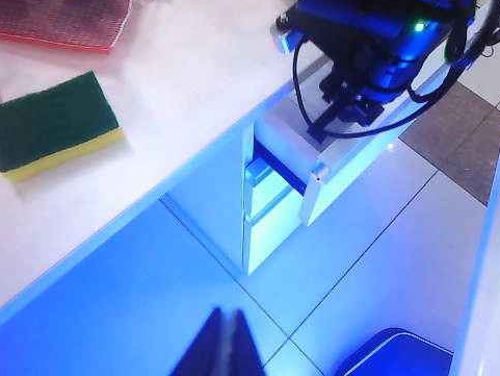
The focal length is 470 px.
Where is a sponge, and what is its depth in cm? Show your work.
Position in the image: (42, 130)
Edge pixels: (39, 92), (64, 160)
Size in the image = √((64 - 39)² + (160 - 92)²) = 72 px
Physical size ≈ 6.8 cm
Depth = focal length × physical size / size in the image = 470 × 6.8 / 72 = 44.4 cm
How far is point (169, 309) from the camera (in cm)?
112.3
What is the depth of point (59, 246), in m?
0.39
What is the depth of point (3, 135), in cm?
40.8
